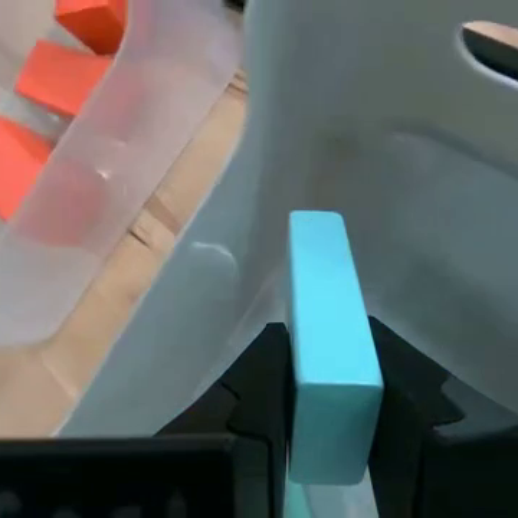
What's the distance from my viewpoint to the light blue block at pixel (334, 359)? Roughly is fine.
8 cm

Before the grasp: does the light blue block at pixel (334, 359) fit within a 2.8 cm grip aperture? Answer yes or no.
yes

